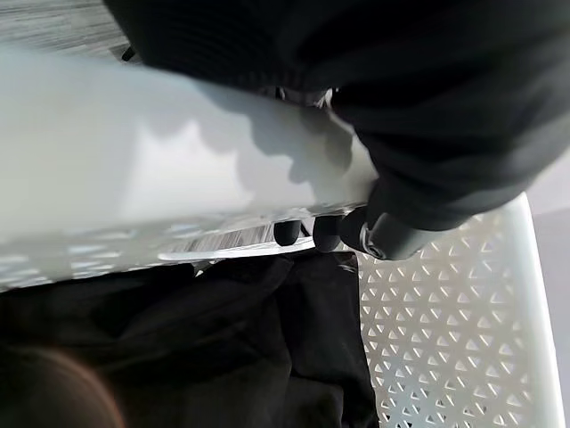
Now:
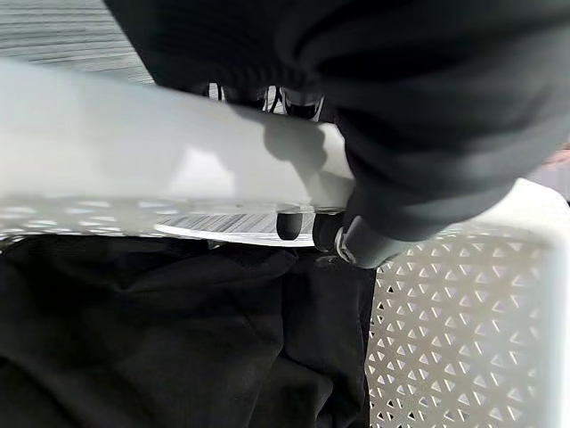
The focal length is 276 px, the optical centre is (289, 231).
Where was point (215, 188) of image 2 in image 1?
moved
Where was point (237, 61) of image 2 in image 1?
on the gripper
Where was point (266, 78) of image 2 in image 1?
on the gripper
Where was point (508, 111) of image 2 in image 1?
on the gripper
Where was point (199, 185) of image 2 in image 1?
moved
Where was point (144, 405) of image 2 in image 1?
out of view
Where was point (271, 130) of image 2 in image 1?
moved
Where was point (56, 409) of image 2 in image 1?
out of view
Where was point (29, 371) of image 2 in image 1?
out of view
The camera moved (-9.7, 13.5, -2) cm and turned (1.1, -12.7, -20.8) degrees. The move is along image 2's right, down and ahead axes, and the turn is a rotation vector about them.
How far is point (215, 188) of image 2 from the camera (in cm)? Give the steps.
In image 1: it moved, so can't triangulate
Depth ≈ 7.7 cm
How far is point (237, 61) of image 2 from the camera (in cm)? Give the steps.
In image 1: it moves with the camera, so can't triangulate
Depth ≈ 6.2 cm
